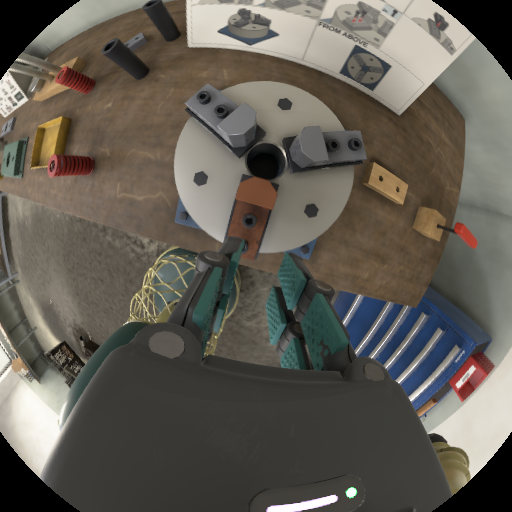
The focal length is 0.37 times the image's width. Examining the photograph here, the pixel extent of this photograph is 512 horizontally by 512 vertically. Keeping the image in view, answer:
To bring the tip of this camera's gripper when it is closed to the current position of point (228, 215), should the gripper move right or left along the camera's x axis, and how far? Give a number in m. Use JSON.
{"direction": "left", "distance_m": 0.031}

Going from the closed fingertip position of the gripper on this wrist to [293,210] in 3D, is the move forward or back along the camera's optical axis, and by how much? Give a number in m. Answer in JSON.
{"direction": "forward", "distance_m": 0.076}

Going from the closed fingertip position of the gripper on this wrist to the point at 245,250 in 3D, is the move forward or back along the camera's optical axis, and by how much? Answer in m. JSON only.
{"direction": "forward", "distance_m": 0.044}

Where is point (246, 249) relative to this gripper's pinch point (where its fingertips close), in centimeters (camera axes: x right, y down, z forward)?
(-0.9, -2.7, 4.4)

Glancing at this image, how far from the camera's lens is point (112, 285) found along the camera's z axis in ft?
4.072

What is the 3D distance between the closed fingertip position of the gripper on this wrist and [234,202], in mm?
97

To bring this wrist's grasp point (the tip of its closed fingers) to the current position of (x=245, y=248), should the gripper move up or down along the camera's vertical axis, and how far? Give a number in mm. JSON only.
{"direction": "up", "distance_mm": 28}

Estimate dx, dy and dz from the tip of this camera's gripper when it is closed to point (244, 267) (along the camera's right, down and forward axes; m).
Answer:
(-0.073, 0.052, 1.059)

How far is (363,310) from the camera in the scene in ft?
3.093

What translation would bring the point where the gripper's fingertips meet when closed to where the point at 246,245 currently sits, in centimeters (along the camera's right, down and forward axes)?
(-0.9, -3.0, 4.3)

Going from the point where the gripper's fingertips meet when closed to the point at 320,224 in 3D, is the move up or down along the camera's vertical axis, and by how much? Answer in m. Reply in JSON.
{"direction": "up", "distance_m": 0.058}

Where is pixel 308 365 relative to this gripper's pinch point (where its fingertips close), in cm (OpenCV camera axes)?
(2.5, 3.2, -5.1)

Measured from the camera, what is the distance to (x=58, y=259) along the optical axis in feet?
3.803

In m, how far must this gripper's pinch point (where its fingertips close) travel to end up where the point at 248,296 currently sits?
1.162

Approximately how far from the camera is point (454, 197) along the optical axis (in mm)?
262

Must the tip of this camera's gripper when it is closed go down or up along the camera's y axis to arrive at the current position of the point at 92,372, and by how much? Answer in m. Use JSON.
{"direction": "down", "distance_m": 0.262}

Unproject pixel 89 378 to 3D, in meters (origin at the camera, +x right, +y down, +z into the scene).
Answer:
(-0.395, 0.290, 0.246)
